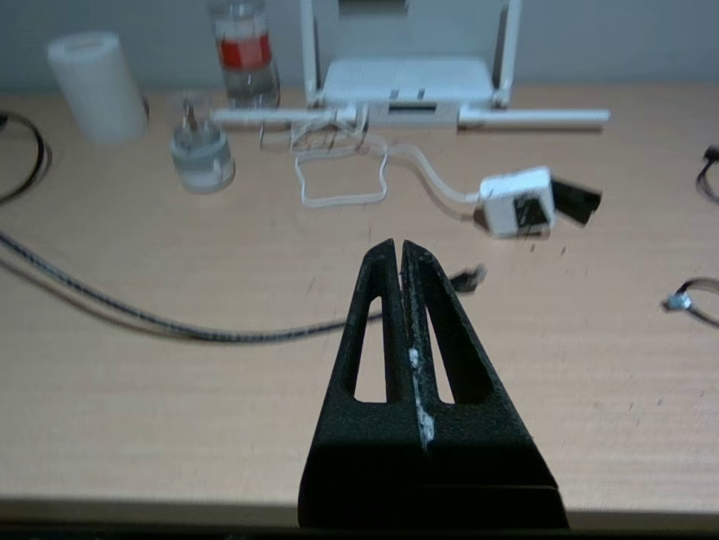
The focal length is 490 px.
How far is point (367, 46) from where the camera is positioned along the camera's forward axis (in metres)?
0.680

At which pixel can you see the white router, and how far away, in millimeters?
(407, 85), 616 millimeters

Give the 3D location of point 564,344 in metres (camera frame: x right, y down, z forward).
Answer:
(0.150, 0.055, 0.354)

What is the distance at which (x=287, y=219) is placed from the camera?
471mm

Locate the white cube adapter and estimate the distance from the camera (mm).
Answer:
(518, 202), 423 mm

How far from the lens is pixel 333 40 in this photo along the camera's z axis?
2.226 feet

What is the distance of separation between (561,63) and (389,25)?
0.792ft

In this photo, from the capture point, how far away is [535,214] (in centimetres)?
42.9

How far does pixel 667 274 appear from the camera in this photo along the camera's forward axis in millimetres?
400

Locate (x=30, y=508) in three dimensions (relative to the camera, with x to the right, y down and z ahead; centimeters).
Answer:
(-20.4, 14.8, 29.3)

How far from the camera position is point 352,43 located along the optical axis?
680mm

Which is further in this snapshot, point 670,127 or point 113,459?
point 670,127

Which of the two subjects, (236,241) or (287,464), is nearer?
(287,464)

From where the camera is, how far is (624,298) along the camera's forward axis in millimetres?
384

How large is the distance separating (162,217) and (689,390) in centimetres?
46.6

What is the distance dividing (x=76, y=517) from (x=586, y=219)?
46.1 cm

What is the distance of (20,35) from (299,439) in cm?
71.9

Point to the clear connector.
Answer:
[470,279]

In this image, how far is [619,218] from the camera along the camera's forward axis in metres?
0.452

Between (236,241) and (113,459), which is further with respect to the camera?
(236,241)
